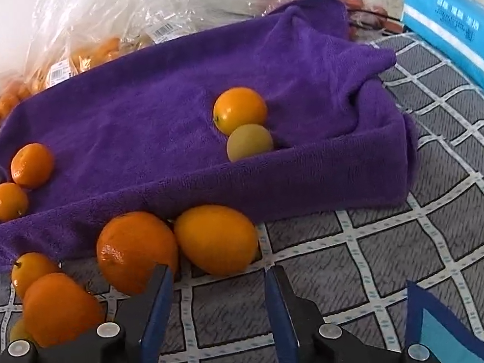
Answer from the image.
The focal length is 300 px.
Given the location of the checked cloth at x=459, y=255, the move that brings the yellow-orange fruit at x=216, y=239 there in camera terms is 11.6 cm right, 1.0 cm down and 2.0 cm back.
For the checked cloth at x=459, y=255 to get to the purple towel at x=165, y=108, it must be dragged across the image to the left.
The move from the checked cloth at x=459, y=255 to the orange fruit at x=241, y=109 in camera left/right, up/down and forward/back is 10.1 cm left, 8.2 cm up and 7.1 cm forward.
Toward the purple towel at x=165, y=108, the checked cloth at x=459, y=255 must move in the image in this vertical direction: up.
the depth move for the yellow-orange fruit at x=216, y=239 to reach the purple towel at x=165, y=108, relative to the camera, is farther
